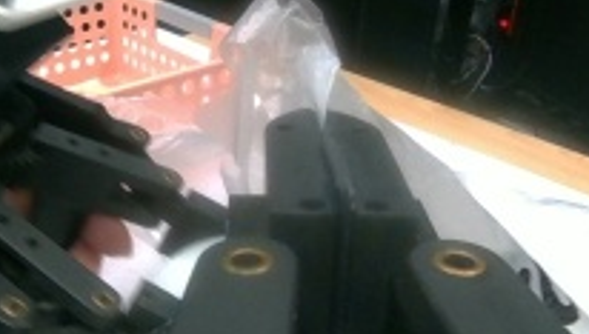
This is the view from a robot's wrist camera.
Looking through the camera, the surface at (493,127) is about 54.9cm away.
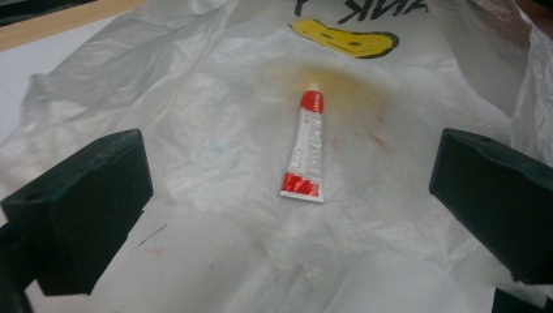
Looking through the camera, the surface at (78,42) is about 32.7cm away.
